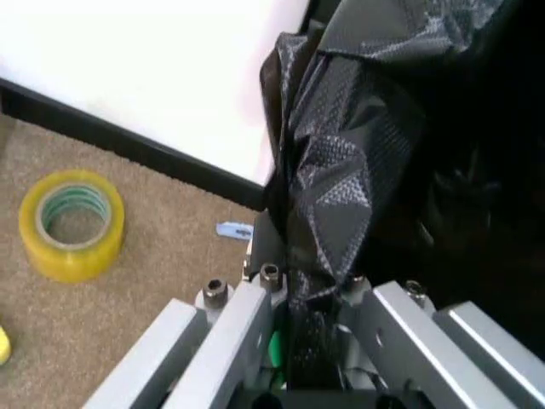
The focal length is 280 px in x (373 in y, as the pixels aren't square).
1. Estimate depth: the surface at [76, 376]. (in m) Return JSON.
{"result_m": 0.343}
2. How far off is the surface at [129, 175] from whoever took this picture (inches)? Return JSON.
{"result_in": 19.5}
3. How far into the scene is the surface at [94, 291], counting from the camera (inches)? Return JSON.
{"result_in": 15.5}
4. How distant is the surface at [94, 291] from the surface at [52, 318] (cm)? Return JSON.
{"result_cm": 5.1}
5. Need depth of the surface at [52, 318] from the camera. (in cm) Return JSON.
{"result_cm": 35.8}
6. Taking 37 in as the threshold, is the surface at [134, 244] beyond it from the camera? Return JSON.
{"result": false}
